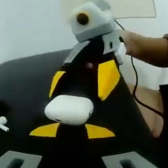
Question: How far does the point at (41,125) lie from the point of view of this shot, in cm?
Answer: 14.4 centimetres

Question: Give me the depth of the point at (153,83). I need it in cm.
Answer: 78.0 centimetres

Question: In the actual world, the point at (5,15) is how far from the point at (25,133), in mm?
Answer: 829 millimetres

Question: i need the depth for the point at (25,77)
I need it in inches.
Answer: 13.0 inches

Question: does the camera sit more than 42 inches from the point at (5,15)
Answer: no

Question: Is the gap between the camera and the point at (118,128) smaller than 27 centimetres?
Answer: yes

